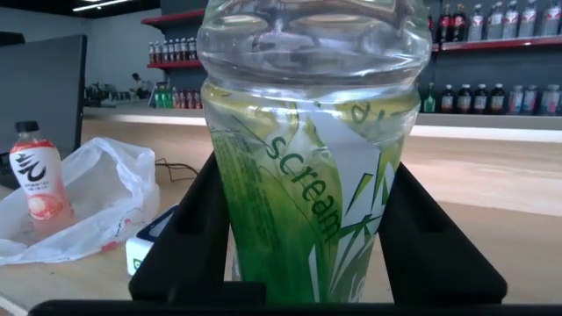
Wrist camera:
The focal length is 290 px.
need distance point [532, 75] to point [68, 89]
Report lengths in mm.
Around 2425 mm

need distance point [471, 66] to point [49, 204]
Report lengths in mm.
Around 2336 mm

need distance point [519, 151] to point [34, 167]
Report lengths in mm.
Around 826 mm

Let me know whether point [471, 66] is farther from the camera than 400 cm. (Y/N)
N

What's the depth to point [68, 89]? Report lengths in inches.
Around 28 in

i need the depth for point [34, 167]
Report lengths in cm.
Around 49 cm

